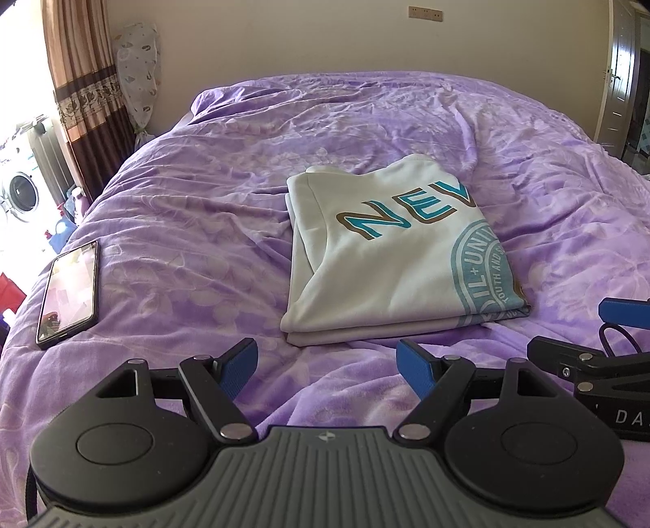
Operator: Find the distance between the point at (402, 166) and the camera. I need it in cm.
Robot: 44.9
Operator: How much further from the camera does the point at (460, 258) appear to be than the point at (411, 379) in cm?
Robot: 17.0
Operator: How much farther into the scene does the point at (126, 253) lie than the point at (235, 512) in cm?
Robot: 23.3
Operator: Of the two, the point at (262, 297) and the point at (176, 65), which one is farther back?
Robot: point at (176, 65)
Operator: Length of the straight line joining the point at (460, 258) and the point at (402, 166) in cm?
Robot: 22.2
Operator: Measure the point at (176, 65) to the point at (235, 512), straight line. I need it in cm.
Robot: 226.2
